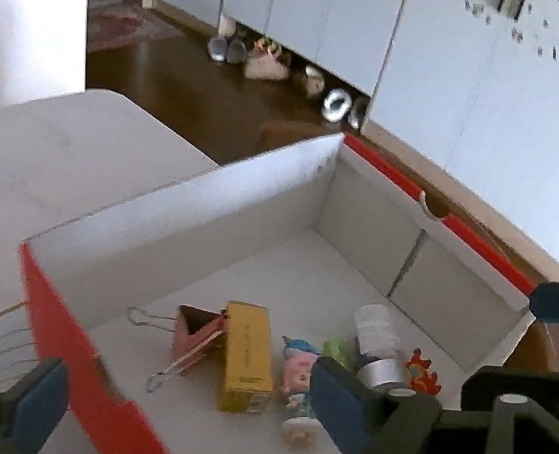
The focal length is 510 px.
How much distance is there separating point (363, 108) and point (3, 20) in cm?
151.7

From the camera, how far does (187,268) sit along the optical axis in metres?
0.382

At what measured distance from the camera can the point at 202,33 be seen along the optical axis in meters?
2.659

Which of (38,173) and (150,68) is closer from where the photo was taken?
(38,173)

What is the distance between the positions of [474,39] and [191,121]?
1143 mm

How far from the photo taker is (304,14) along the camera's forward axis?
214.9cm

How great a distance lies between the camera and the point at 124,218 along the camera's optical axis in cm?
30.1

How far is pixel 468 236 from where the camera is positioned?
359 millimetres

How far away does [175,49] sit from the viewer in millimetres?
2493

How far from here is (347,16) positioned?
200.0 centimetres

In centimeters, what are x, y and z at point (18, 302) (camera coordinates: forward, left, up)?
(34.4, 19.2, -5.6)

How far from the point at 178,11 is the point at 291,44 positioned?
2.837 feet

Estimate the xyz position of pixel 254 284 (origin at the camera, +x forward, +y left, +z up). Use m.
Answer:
(0.414, 0.020, -0.046)

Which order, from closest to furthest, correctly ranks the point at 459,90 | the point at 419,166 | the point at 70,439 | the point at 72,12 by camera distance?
the point at 70,439
the point at 72,12
the point at 459,90
the point at 419,166

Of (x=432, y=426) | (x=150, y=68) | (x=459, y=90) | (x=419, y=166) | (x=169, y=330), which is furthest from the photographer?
(x=150, y=68)

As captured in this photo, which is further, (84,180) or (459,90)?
(459,90)

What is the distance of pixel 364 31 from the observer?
6.493ft

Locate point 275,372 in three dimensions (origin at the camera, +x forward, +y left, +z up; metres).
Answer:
(0.357, 0.001, -0.103)

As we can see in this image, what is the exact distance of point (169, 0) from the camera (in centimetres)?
275.2

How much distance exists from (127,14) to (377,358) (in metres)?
2.853

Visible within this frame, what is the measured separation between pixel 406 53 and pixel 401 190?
65.96 inches

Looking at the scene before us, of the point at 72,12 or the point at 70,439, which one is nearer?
the point at 70,439

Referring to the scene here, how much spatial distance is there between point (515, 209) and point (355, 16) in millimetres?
983
